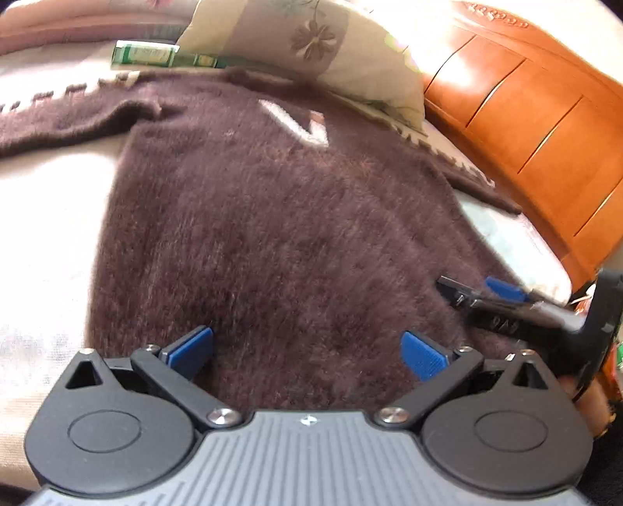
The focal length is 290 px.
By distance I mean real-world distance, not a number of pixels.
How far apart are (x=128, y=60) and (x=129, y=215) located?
45.3 centimetres

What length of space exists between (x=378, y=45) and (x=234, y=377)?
76.4 cm

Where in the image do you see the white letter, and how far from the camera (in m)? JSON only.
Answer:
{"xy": [289, 124], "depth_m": 0.350}

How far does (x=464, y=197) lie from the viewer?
0.47m

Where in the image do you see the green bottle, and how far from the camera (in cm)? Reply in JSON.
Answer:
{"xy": [156, 57], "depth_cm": 38.7}

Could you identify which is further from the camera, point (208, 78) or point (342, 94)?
point (342, 94)

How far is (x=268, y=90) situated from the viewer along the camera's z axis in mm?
416

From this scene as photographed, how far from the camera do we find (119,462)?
0.04 meters

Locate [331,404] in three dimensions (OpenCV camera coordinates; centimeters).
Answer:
(1.2, 7.6, 13.9)

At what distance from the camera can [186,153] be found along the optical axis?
0.23 metres

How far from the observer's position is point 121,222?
0.15 metres

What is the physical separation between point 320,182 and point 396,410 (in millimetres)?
242

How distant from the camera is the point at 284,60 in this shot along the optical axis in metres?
0.53

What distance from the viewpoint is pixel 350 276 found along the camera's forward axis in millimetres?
205

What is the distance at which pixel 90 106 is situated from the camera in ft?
0.74

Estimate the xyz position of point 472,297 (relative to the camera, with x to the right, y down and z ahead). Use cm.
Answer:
(12.9, 3.0, 20.1)

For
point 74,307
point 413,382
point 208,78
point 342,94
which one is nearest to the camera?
point 74,307

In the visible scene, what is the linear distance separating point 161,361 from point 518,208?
755 millimetres

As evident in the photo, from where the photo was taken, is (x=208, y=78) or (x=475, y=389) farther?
(x=208, y=78)

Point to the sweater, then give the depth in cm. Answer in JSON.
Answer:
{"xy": [280, 241], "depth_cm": 20.1}
